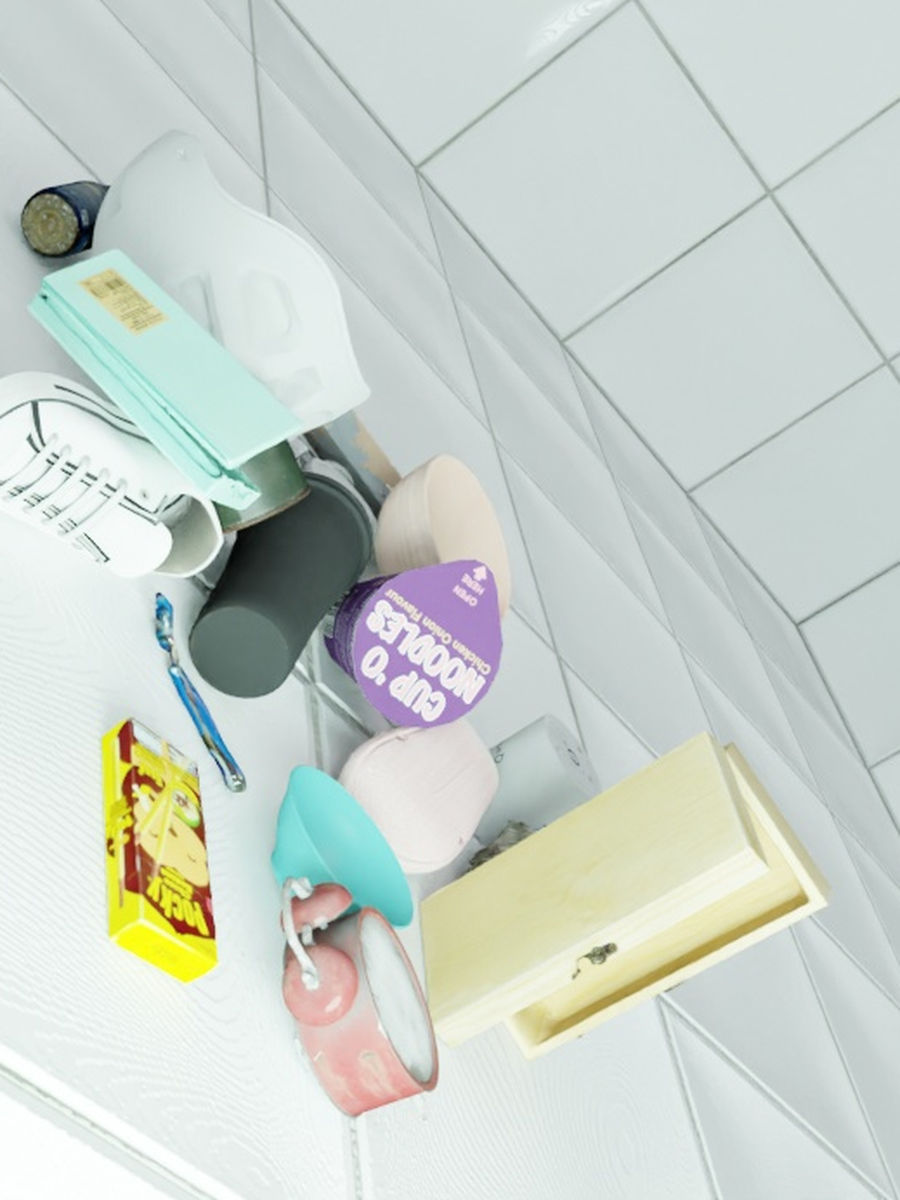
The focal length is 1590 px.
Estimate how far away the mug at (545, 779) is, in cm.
136.0
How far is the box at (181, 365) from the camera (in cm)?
100.4
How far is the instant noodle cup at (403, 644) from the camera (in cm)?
124.0
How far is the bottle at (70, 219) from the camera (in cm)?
132.2
